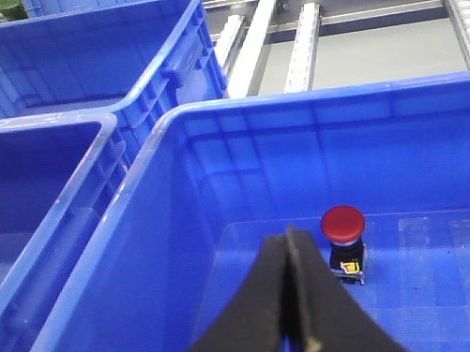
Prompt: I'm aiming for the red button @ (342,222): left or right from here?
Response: right

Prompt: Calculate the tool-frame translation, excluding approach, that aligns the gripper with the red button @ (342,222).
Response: 2.0 inches to the right; 5.4 inches down

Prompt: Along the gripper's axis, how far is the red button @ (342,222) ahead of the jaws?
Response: approximately 10.0 inches

